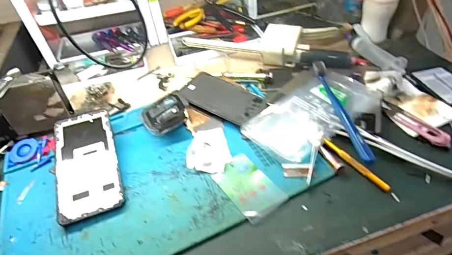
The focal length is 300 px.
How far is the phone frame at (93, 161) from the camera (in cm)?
38.8
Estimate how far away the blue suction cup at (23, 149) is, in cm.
41.9
